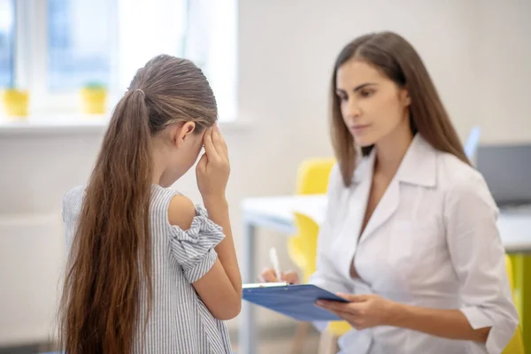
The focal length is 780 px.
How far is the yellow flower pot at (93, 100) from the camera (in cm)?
407.0
